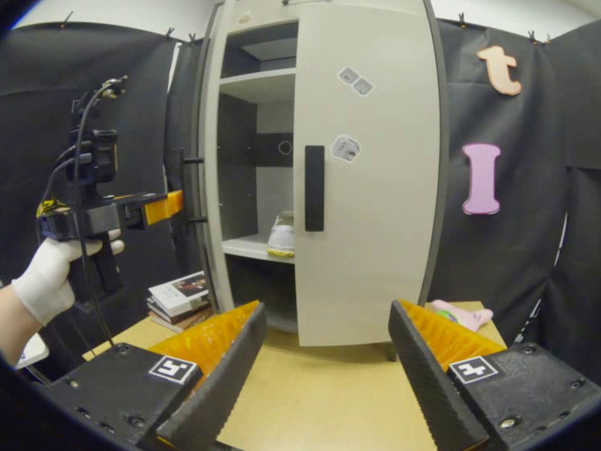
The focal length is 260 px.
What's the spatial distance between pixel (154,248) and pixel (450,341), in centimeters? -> The distance from pixel (154,248) to pixel (450,341) is 128.6 centimeters.
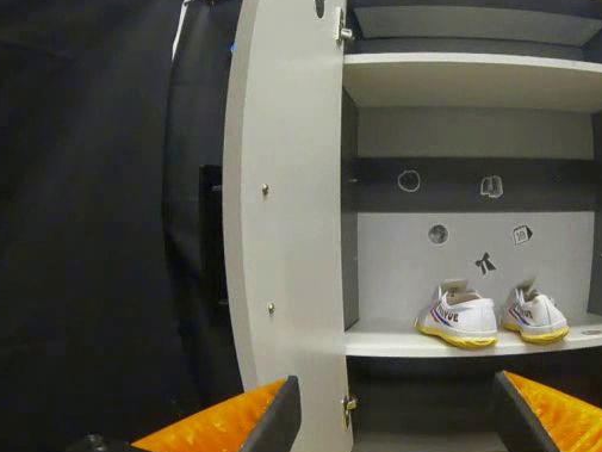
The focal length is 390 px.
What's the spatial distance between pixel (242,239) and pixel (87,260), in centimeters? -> The distance from pixel (242,239) to pixel (87,260) is 74.0 centimeters.
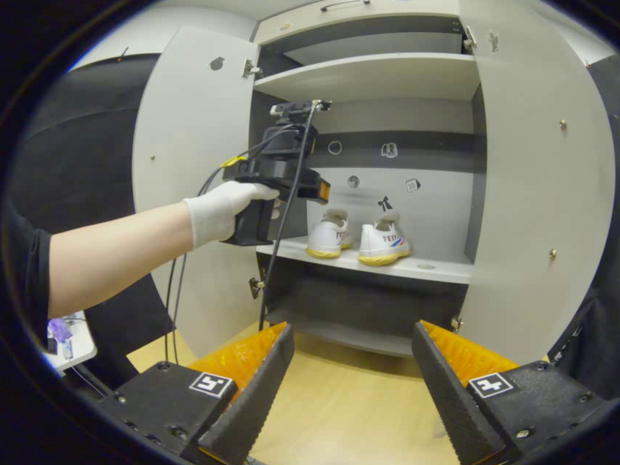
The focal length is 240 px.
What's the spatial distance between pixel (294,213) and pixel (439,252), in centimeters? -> The distance from pixel (294,213) to pixel (439,252) is 43.4 centimeters.
